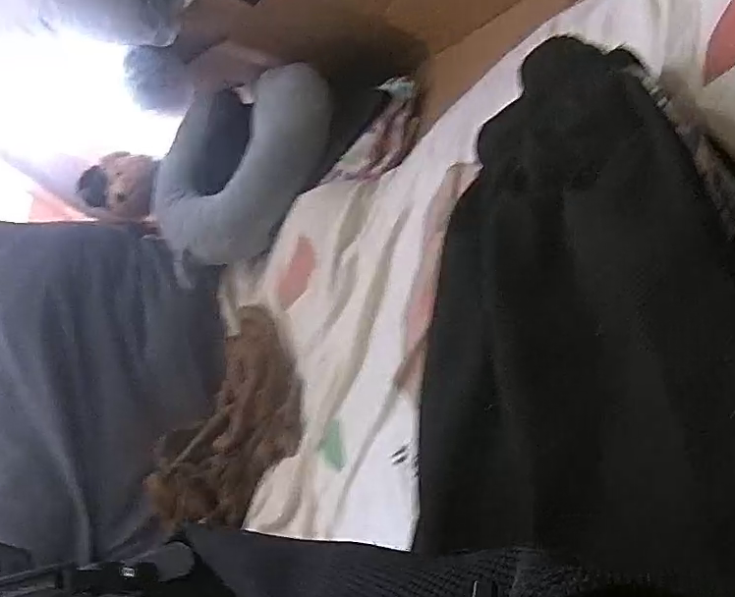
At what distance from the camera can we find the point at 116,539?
0.981m

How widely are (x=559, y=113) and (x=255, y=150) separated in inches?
23.45

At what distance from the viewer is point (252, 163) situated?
0.877 m

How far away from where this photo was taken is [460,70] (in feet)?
2.417

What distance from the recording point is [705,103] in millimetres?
307

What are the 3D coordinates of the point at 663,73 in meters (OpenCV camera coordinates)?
(0.149, -0.125, 0.347)

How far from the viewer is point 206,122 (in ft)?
3.305

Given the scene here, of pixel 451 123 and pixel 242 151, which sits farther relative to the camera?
pixel 242 151

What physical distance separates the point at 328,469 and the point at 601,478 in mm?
431

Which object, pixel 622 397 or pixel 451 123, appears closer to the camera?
pixel 622 397

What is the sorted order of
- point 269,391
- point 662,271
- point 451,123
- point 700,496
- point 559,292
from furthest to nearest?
point 269,391 > point 451,123 > point 559,292 > point 662,271 > point 700,496

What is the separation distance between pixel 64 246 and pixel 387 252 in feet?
2.131

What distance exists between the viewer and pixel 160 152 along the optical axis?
43.52 inches

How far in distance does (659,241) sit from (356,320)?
45.5cm

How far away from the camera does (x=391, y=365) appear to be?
1.894ft

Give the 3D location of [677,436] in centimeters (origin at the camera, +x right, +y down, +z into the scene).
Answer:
(10.6, 4.6, 22.8)

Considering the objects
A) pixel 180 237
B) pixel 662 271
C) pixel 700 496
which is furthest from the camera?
pixel 180 237

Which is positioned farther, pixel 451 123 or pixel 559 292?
pixel 451 123

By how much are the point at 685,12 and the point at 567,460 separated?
0.826ft

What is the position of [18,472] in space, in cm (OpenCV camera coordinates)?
(-56.1, 24.2, 101.8)

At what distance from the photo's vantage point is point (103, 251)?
107.2cm

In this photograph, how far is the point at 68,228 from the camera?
1.083 metres

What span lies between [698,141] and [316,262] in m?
0.557
